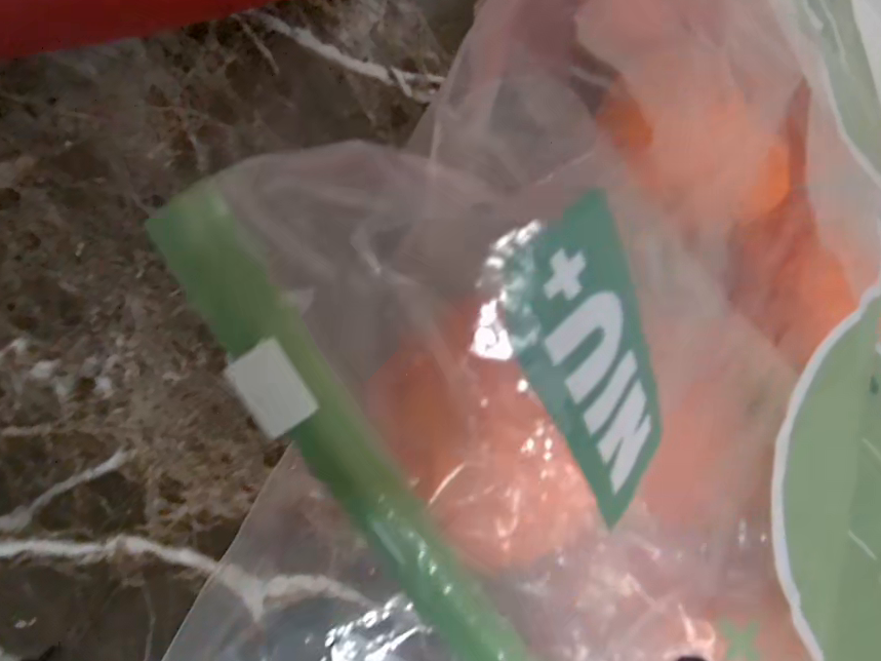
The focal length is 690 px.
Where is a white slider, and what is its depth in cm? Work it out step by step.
Position in the image: (272, 387)
Edges: (246, 352), (295, 426)
Size in pixels = sqrt((295 - 246)^2 + (426 - 352)^2) = 89 px
Physical size ≈ 1.4 cm
Distance = focal length * physical size / size in pixels = 690 * 1.4 / 89 = 10.9 cm
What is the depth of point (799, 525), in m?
0.171
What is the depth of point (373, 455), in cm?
11.8
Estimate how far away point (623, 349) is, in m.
0.134
